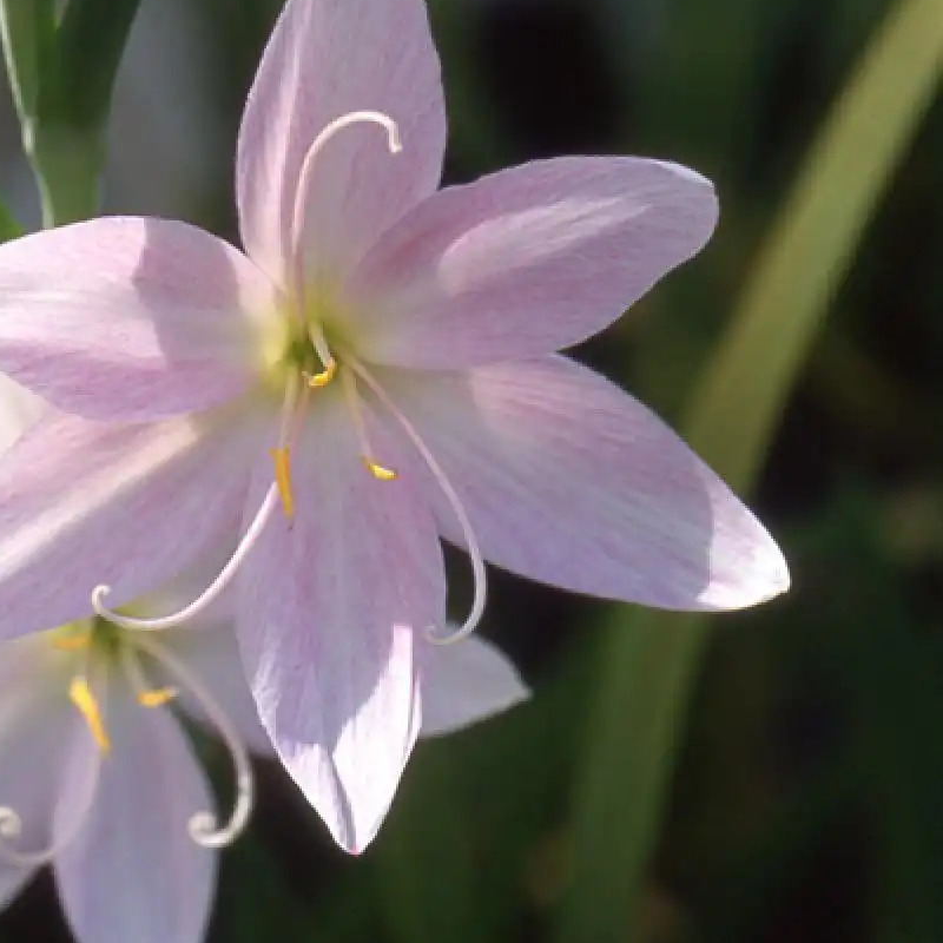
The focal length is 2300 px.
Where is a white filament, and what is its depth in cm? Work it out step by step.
Location: (452, 502)
Opposite edges: (350, 356), (480, 622)
Size in pixels = √((480 - 350)² + (622 - 356)²) = 296 px
Physical size ≈ 1.9 cm
Depth = focal length × physical size / size in pixels = 2300 × 1.9 / 296 = 14.8 cm
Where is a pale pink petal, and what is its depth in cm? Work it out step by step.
Location: (340, 625)
Opposite edges: (336, 399), (347, 848)
Size in pixels = √((347 - 336)² + (848 - 399)²) = 449 px
Physical size ≈ 2.9 cm
Depth = focal length × physical size / size in pixels = 2300 × 2.9 / 449 = 14.9 cm
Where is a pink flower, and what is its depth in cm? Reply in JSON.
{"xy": [338, 400], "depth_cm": 15.4}
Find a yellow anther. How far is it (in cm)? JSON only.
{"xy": [284, 477], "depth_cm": 14.6}
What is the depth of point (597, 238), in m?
0.139
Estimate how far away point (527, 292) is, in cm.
14.2
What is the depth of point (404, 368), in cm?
15.2
